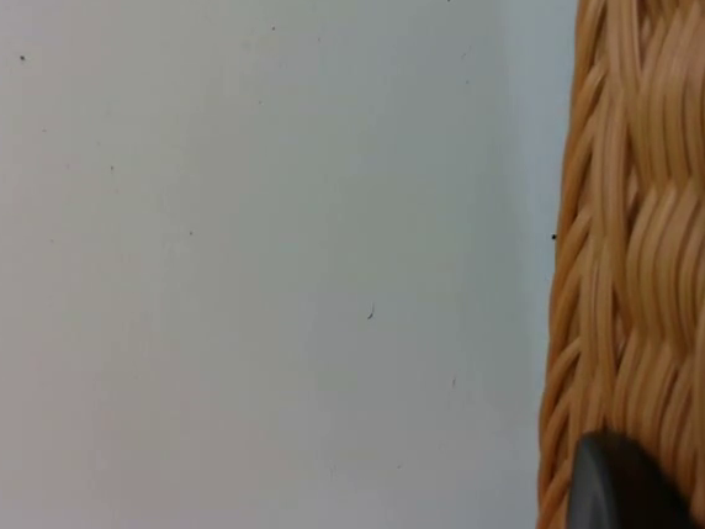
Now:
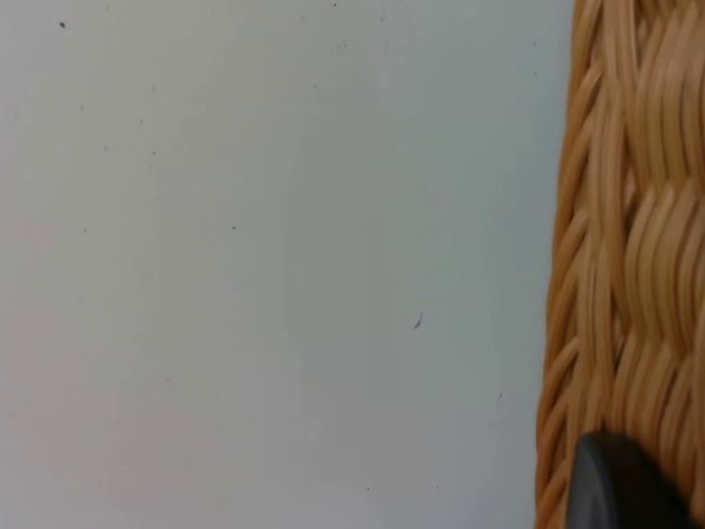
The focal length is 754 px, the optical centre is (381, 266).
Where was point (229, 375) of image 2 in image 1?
[195, 371]
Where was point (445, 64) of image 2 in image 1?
[382, 75]
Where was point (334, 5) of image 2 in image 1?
[274, 27]
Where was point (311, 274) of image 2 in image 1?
[267, 274]
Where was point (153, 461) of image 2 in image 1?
[127, 455]
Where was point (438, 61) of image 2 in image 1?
[374, 72]
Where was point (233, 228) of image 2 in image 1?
[191, 235]
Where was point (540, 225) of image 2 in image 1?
[482, 219]
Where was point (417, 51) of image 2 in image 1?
[354, 64]
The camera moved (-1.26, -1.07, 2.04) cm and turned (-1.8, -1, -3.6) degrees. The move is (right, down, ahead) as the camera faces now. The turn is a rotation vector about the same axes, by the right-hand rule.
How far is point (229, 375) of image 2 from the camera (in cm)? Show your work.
Match in image 1: (195, 371)
Lens distortion: small
Corrected for the turn = (195, 371) rotated by (1.8, 1, 3.6) degrees = (204, 335)
Disparity in y = 335 - 375 = -40 px
Pixels from centre = 335 - 266 = 69 px
Depth = (focal length × move down - pixels from centre × move ahead) / disparity = (754 × (-1.07) - 69 × 2.04) / (-40) = (-806.78 - 140.76) / (-40) = -947.54 / (-40) = 23.7 cm
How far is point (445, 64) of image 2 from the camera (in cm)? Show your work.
Match in image 1: (382, 75)
Lens distortion: small
Corrected for the turn = (382, 75) rotated by (1.8, 1, 3.6) degrees = (408, 50)
Disparity in x = 408 - 445 = -37 px
Pixels from centre = 408 - 381 = 27 px
Depth = (focal length × move right - pixels from centre × move ahead) / disparity = (754 × (-1.26) - 27 × 2.04) / (-37) = (-950.04 - 55.08) / (-37) = -1005.12 / (-37) = 27.2 cm
